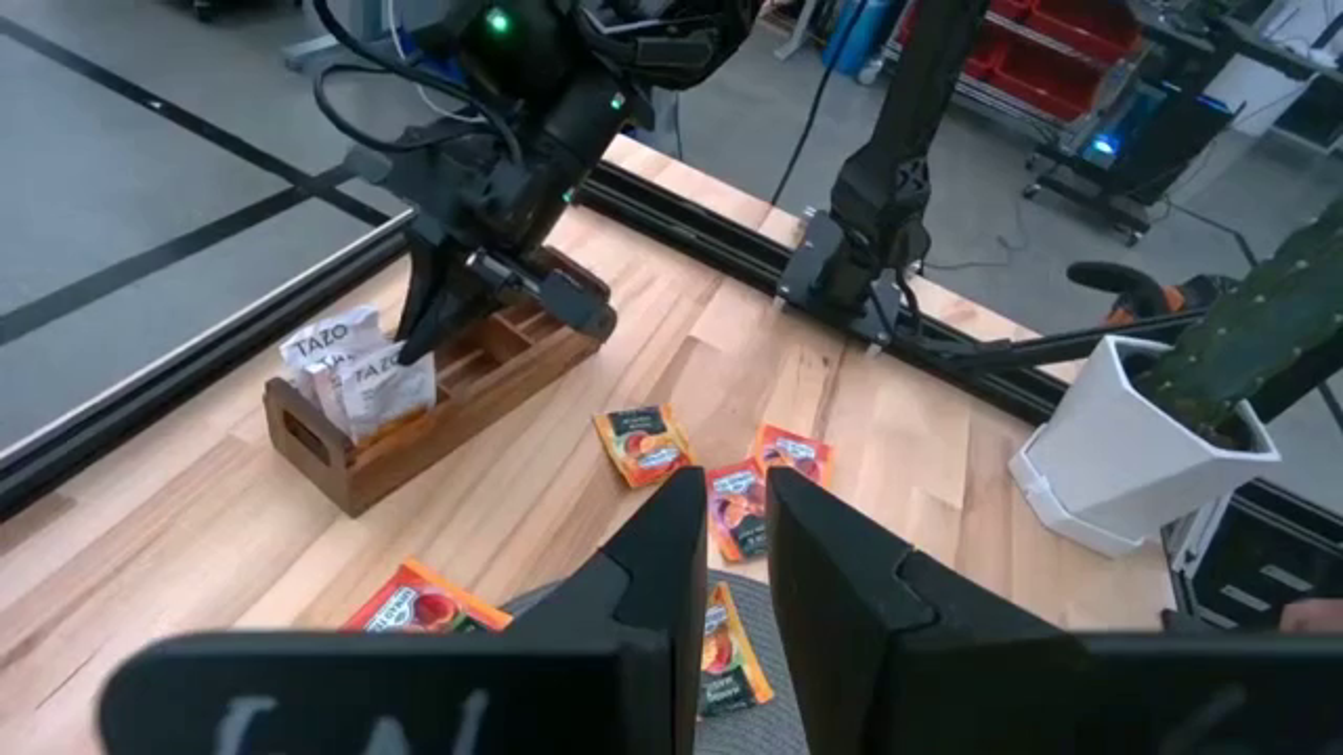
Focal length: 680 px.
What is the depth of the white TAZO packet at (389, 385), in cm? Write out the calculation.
Physical size ≈ 6.1 cm
Edge pixels: (344, 405), (433, 367)
Size in pixels = √((433 − 344)² + (405 − 367)²) = 97 px
Depth = focal length × physical size / size in pixels = 680 × 6.1 / 97 = 42.8 cm
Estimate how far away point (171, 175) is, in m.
1.859
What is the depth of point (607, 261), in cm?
67.3
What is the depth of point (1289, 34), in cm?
298.8
